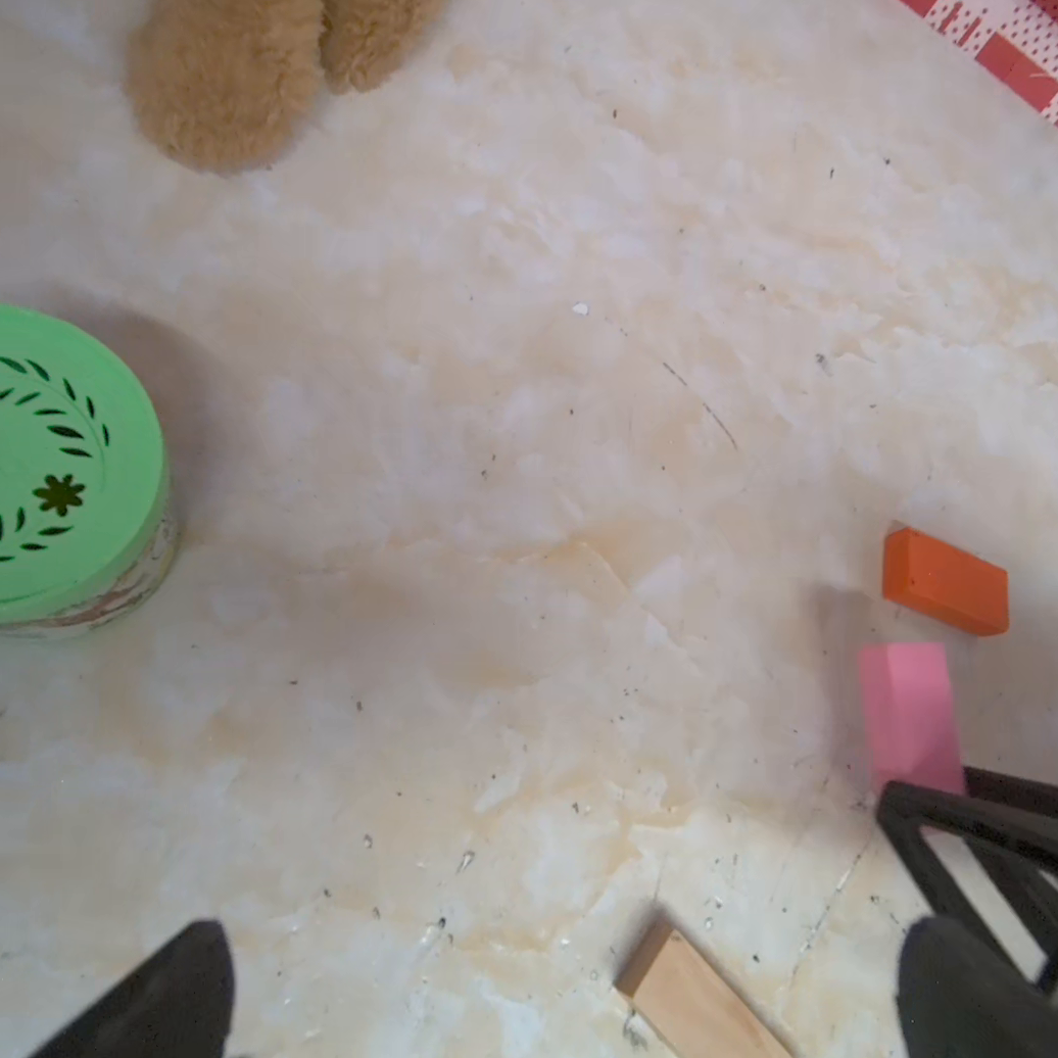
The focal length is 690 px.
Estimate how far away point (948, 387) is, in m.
0.36
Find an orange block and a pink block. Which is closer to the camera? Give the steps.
Orange block: at (944, 583), depth: about 30.4 cm
Pink block: at (903, 672), depth: about 23.5 cm
Compare the depths: 23.5 < 30.4
Closer: pink block
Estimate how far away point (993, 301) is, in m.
0.40
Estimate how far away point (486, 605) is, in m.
0.24
